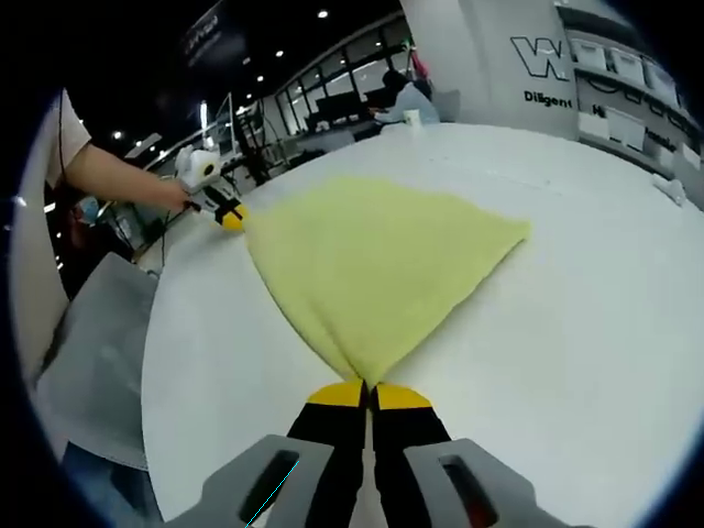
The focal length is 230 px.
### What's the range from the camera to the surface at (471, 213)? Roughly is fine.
Maybe 217 millimetres.

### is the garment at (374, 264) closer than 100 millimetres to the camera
no

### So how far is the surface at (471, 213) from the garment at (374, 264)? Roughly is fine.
My estimate is 117 millimetres.

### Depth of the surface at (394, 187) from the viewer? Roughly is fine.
The camera is 313 millimetres from the surface at (394, 187).

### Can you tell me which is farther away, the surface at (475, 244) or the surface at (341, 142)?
The surface at (341, 142) lies farther out.

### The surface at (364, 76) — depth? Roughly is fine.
Its depth is about 3023 millimetres.

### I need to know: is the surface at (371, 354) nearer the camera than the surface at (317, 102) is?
yes

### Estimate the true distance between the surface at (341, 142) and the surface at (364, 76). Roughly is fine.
Somewhere around 2422 millimetres.

